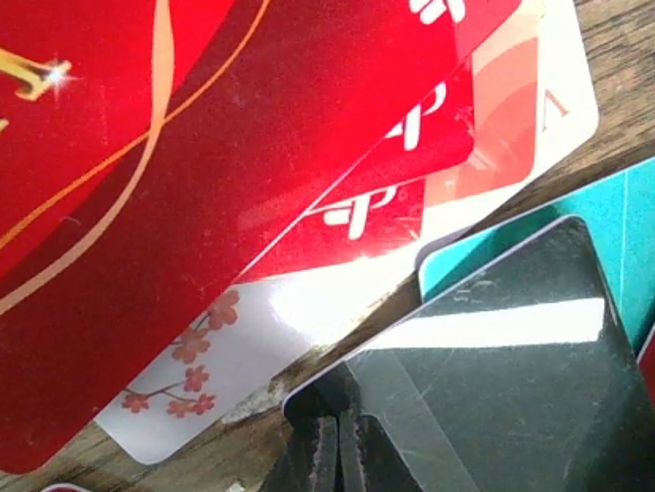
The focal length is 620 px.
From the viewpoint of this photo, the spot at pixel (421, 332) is 9.4 centimetres away.
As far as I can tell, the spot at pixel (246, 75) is 6.6 centimetres from the camera.
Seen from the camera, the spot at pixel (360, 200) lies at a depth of 8.0 centimetres.
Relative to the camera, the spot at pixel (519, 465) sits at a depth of 11.1 centimetres.
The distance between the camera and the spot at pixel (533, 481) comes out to 11.4 centimetres.
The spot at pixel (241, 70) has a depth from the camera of 6.6 centimetres.
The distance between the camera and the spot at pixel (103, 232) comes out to 6.6 centimetres.
